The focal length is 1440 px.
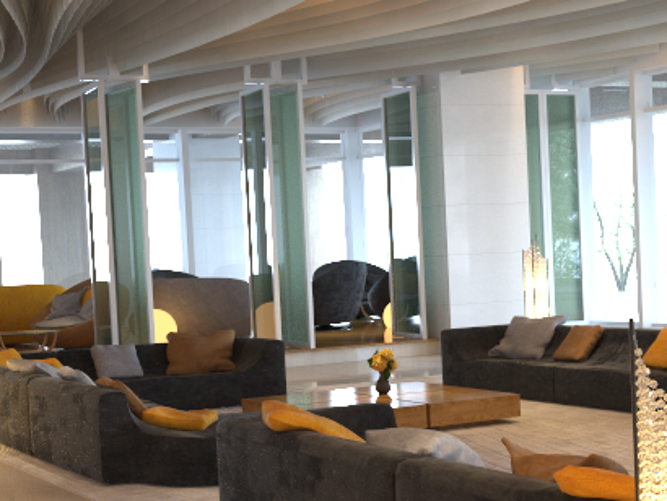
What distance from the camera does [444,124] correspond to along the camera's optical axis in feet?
59.1

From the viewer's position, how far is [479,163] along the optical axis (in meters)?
18.2

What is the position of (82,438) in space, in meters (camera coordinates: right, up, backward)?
(-1.56, -1.17, -9.10)

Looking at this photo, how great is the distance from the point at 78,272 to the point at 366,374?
9.29 m

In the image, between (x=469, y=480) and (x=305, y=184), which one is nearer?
(x=469, y=480)

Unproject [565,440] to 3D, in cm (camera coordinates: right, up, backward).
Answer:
(158, -129, -970)

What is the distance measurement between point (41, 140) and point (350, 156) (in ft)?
17.7

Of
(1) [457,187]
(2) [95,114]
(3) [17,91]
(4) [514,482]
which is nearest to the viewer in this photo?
(4) [514,482]

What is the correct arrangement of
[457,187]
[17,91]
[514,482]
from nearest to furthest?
[514,482] < [457,187] < [17,91]

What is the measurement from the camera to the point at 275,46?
1569 cm

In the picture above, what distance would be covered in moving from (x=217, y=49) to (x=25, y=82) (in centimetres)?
277

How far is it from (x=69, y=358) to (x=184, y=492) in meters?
4.92

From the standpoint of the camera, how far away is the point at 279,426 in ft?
20.9

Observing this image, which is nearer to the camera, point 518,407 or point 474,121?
point 518,407

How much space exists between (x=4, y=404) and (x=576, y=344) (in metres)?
4.83

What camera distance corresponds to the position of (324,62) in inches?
698

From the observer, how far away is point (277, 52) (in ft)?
51.4

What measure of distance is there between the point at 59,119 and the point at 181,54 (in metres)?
6.75

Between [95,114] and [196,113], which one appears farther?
[196,113]

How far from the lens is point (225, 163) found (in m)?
25.0

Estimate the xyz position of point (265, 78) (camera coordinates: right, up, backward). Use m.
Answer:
(-0.79, 2.04, -17.49)

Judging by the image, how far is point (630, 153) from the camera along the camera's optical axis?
18.9 m

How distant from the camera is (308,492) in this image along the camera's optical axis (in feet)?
19.9
